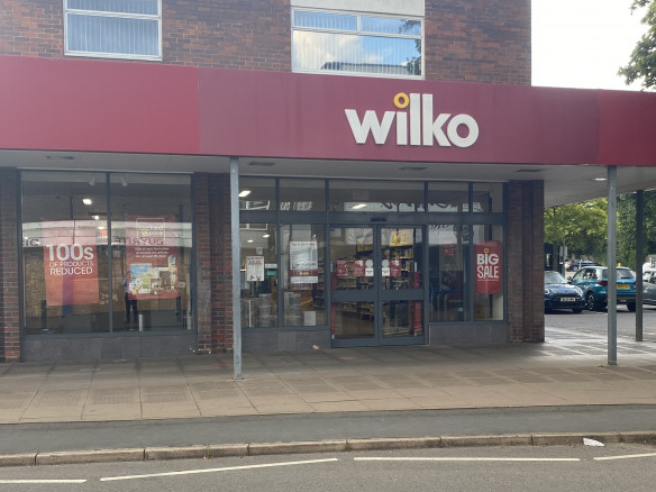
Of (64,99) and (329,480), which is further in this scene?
(64,99)

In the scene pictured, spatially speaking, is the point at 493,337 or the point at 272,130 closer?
the point at 272,130

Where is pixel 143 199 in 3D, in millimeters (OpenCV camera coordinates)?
(-3397, -843, 15320)

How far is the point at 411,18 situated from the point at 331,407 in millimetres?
9410

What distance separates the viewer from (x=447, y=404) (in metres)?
9.91

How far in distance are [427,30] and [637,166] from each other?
5.18 metres

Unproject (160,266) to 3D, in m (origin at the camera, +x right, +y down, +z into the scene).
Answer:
(-3.12, 0.40, 15.37)

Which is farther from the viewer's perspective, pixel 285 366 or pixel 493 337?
pixel 493 337

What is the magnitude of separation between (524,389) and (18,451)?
6.52 meters

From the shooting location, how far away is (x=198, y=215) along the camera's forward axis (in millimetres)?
15508

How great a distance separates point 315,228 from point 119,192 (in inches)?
146

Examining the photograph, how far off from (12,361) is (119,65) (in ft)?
20.0

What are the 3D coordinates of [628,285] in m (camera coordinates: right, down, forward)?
(11.69, 1.53, 30.55)

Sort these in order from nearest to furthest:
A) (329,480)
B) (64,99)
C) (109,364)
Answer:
(329,480)
(64,99)
(109,364)

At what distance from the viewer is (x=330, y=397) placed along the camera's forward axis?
10670 mm

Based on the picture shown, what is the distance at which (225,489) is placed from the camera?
6.64 metres

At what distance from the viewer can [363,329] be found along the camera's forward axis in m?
16.3

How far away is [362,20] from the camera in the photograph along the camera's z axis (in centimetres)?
1639

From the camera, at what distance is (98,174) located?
49.7 ft

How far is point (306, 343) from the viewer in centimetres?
1587

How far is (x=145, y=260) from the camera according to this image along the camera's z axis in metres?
15.3

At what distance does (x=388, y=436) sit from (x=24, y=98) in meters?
7.04

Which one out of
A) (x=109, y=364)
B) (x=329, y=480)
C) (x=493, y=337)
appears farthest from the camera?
(x=493, y=337)
